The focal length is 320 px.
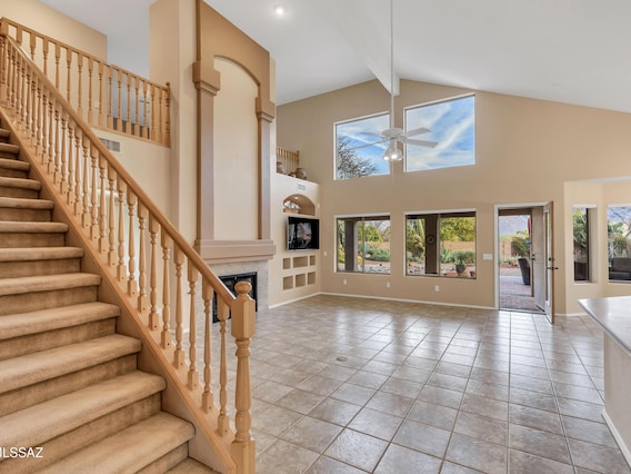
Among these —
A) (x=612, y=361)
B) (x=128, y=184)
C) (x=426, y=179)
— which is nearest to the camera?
(x=128, y=184)

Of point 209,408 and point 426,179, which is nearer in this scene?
point 209,408

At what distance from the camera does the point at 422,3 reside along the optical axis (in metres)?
4.25

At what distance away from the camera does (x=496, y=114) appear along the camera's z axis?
6.76m

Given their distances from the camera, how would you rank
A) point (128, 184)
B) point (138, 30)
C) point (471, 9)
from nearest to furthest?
point (128, 184)
point (471, 9)
point (138, 30)

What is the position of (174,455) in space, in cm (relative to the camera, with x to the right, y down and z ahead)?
(-76, 117, 169)

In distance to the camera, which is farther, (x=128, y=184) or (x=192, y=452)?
(x=128, y=184)

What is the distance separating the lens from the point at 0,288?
1.77m

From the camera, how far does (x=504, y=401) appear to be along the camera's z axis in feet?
9.85

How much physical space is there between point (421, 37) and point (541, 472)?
5648 millimetres

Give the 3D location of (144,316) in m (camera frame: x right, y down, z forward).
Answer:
(-1.13, 0.53, 2.06)

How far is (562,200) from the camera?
627 centimetres

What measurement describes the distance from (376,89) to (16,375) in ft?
27.8

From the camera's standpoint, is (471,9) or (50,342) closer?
(50,342)

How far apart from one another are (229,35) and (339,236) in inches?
205

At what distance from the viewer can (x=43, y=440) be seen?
1.36m

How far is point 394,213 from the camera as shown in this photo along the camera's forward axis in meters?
7.84

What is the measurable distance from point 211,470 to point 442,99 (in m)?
7.89

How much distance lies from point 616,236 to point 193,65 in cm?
854

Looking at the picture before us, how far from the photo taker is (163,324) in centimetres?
198

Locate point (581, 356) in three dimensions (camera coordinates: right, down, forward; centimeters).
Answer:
(336, 151, 417)

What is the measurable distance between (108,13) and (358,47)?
447 centimetres

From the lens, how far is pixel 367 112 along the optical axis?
323 inches
